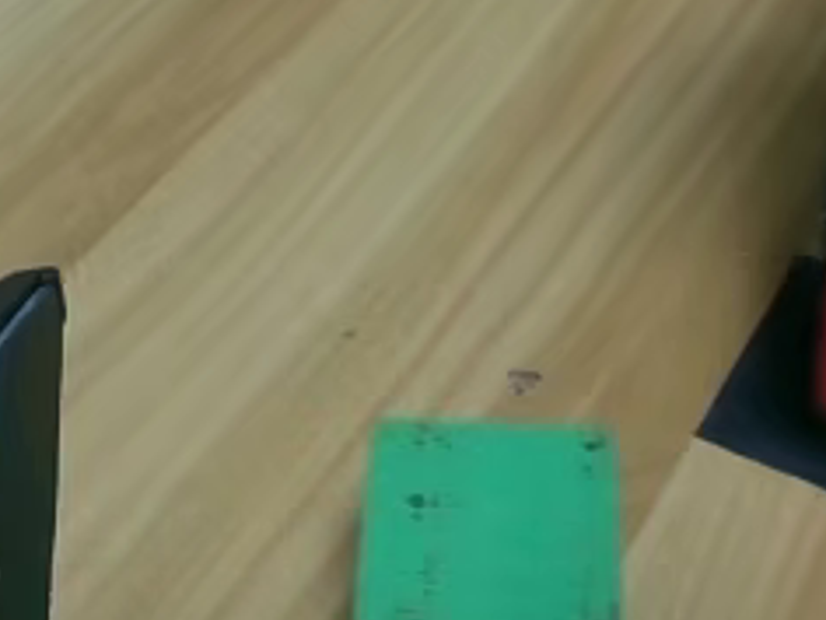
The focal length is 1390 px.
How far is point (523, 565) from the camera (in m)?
0.221
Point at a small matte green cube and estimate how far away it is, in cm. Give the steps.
Pixel: (488, 516)
Endpoints: (358, 586), (617, 586)
Size in the image = 617 - 358 = 259 px
Actual size ≈ 4.1 cm
Distance = focal length · actual size / size in the image = 1390 · 4.1 / 259 = 22.0 cm
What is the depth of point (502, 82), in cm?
35.1
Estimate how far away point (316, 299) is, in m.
0.309
